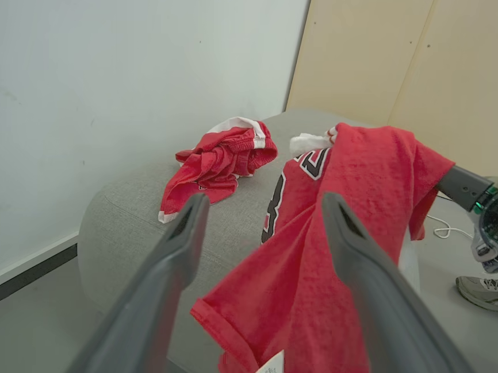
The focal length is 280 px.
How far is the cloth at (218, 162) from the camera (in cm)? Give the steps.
Physical size ~ 19.4 cm
Edge pixels: (161, 203), (267, 129)
Apparent size = sqrt((267 - 161)**2 + (203 - 129)**2) = 129 px
Depth = focal length * physical size / apparent size = 280 * 19.4 / 129 = 42.1 cm
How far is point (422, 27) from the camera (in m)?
1.157
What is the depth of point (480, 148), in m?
1.238
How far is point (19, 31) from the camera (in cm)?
44.6
